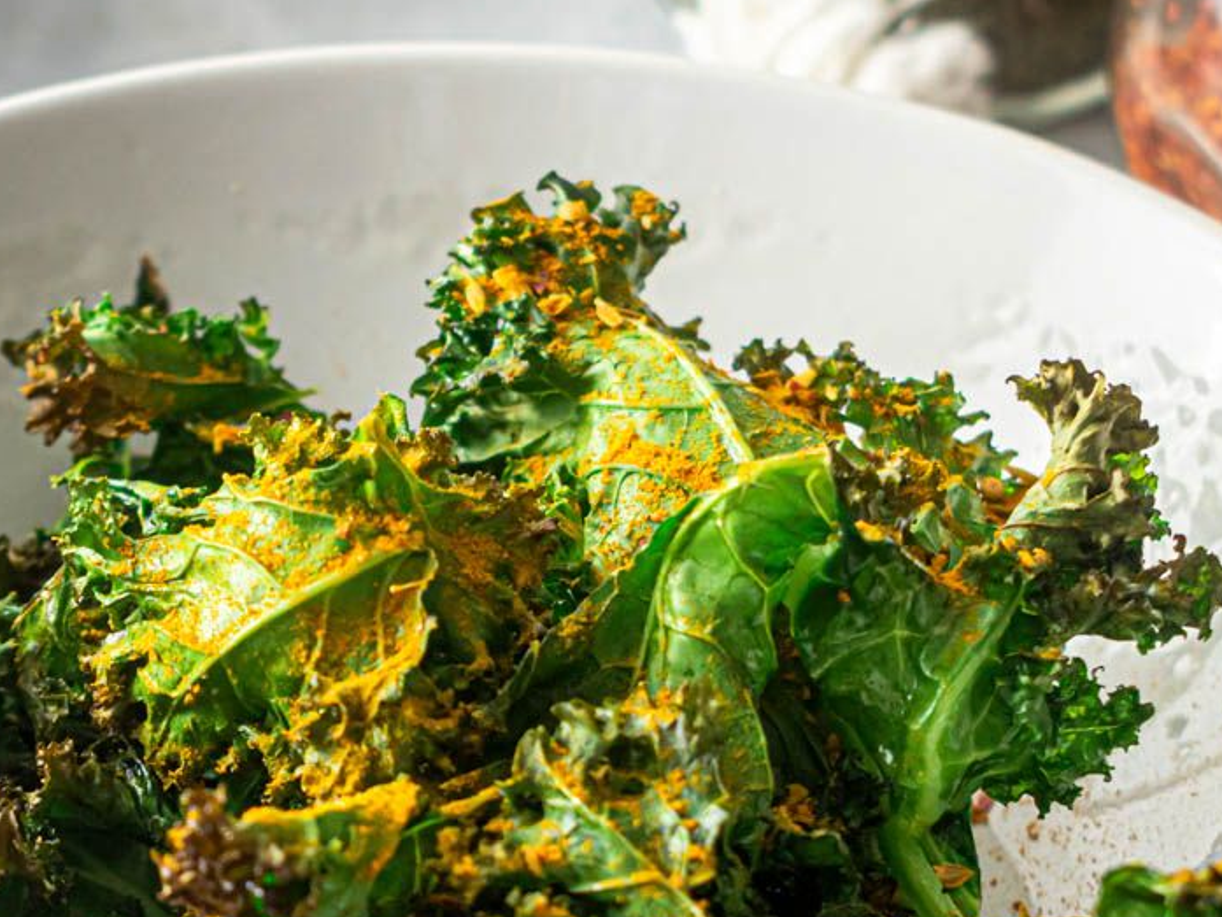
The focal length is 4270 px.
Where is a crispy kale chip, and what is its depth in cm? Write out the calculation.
Position in the image: (987, 614)
Edges: (898, 882), (1077, 367)
Apparent span = √((1077 - 898)² + (882 - 367)²) = 545 px
Actual span ≈ 5.0 cm
Depth = focal length · actual span / apparent span = 4270 · 5.0 / 545 = 39.2 cm
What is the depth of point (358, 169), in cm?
46.3
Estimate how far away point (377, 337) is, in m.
0.463
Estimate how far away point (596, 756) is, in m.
0.372
